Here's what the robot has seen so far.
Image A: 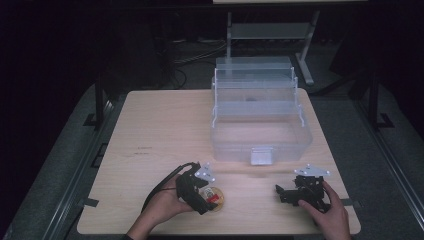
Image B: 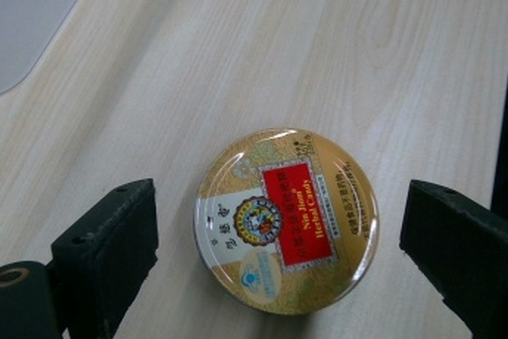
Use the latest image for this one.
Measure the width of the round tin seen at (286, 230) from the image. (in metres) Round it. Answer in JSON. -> {"answer_m": 0.07}
